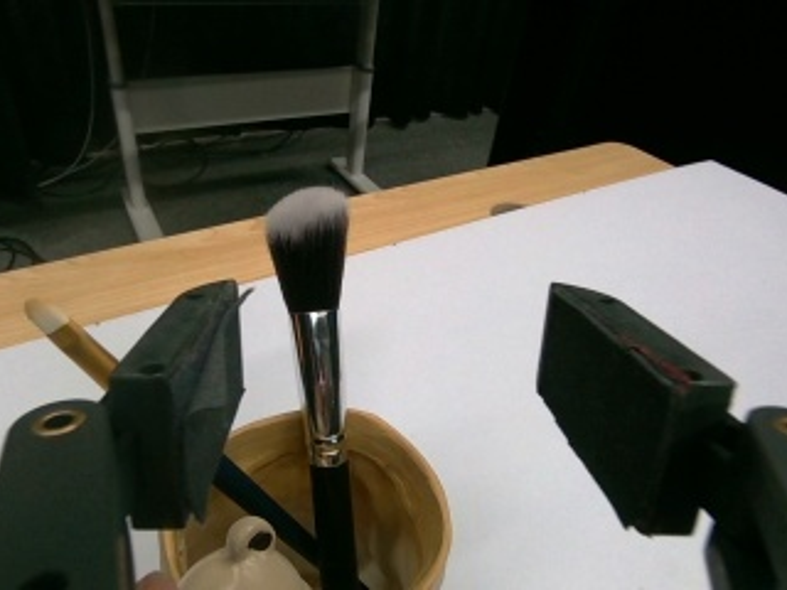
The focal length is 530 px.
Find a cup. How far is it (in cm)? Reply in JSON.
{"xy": [397, 492], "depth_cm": 16.6}
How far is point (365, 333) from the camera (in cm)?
30.7
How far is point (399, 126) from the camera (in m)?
2.385
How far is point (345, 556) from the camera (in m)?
0.153
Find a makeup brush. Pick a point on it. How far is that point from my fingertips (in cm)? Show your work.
Where the fingertips would meet: at (389, 326), depth ≈ 11.2 cm
Makeup brush: at (306, 254), depth ≈ 14.7 cm
Ahead = object depth − fingertip depth = 14.7 − 11.2 = 3.5 cm
Right of the fingertips ≈ -2.0 cm
Down from the fingertips ≈ -1.8 cm
Straight-line distance = √(ahead² + right² + down²) = √(3.5² + (-2.0)² + (-1.8)²) = 4.4 cm
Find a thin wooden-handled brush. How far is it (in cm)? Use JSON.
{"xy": [70, 340], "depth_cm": 14.0}
